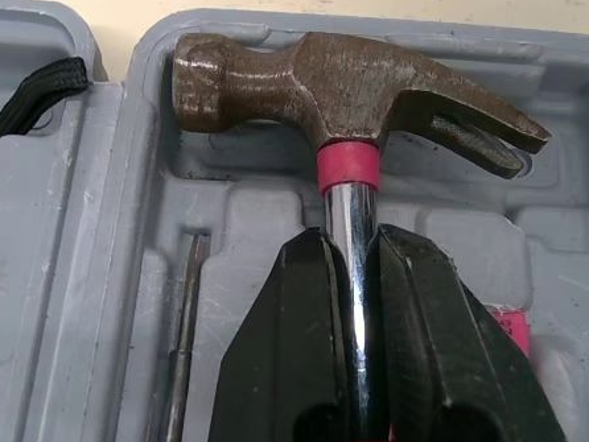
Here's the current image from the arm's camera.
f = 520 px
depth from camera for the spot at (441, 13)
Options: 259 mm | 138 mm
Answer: 138 mm
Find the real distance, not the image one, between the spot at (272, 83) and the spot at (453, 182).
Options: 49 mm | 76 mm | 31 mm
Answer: 49 mm
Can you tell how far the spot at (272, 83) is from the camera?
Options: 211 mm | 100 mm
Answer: 100 mm
